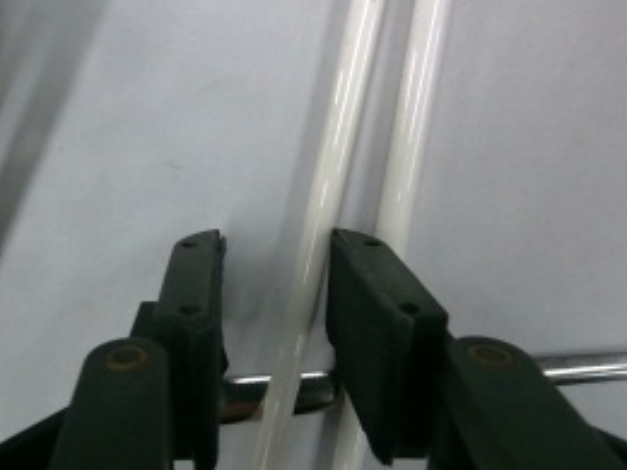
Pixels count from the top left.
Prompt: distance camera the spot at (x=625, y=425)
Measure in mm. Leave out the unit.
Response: 122

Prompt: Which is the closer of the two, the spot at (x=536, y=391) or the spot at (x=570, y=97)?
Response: spot at (x=536, y=391)

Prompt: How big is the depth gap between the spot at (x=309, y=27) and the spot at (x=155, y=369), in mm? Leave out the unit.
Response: 48

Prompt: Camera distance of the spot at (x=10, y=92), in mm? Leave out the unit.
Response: 106

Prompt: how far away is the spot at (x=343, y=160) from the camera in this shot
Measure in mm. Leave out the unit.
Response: 114

